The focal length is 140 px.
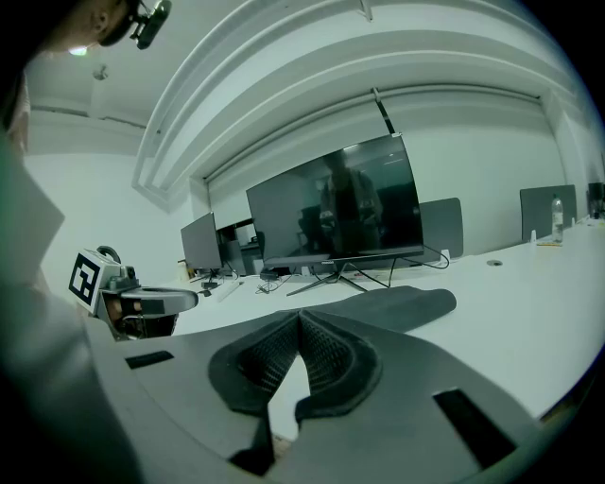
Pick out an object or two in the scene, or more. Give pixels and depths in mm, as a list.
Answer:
- mat [402, 304]: 308 mm

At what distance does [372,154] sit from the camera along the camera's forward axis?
360mm

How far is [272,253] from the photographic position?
1.986 feet

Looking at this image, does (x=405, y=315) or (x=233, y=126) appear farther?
(x=233, y=126)

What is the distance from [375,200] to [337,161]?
0.173 m

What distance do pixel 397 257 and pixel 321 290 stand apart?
0.286 m

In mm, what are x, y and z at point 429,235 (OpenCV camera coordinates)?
(493, -15, 442)

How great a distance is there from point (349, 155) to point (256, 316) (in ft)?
1.940

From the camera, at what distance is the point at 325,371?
0.067 meters

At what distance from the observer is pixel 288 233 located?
1.796 feet

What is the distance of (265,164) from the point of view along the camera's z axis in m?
1.057

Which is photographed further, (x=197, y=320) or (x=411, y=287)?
(x=197, y=320)

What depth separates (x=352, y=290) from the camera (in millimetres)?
458

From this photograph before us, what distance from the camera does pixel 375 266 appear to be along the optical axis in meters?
0.553

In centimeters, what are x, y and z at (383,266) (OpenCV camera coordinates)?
(33.8, 10.9, 53.8)

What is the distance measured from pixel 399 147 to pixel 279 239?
0.520m

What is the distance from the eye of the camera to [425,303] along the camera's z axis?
27.6 centimetres

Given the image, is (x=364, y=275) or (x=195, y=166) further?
(x=195, y=166)
